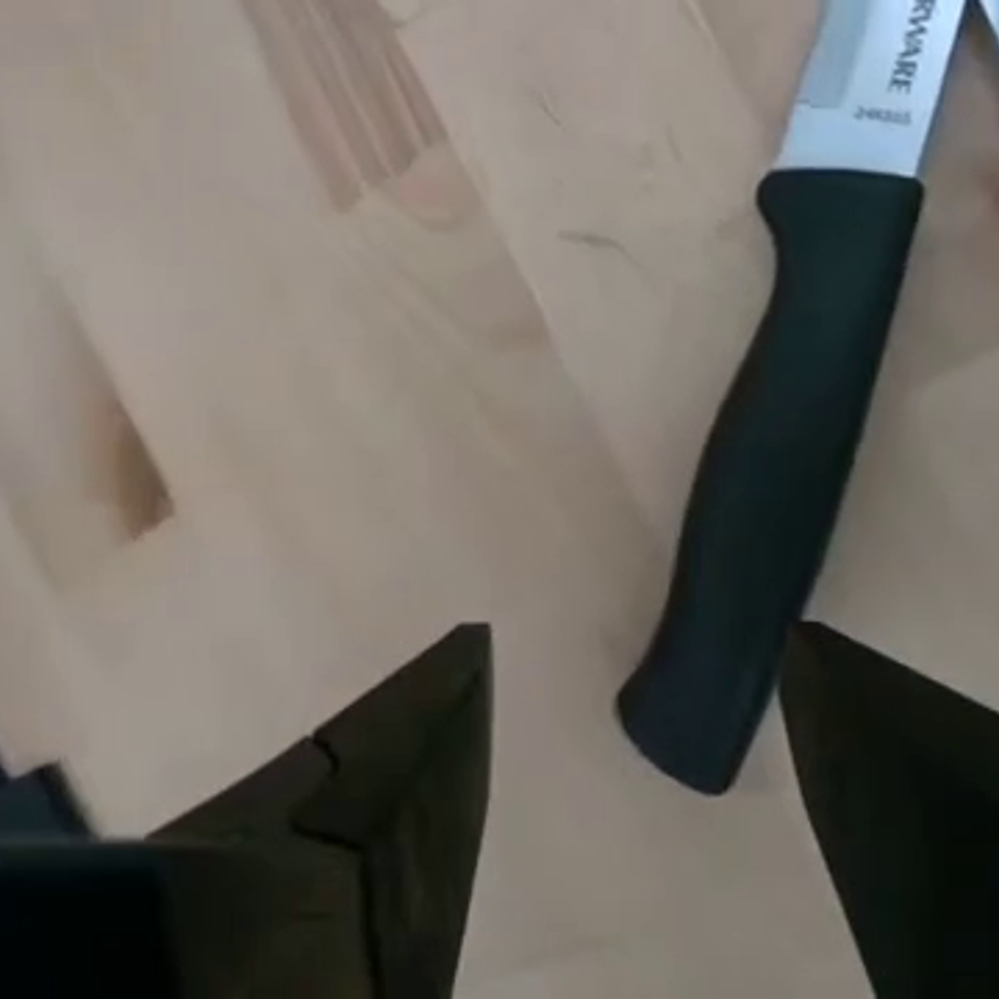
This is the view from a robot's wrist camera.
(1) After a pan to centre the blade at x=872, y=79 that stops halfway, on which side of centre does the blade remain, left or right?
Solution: Right
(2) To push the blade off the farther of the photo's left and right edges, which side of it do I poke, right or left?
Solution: Right
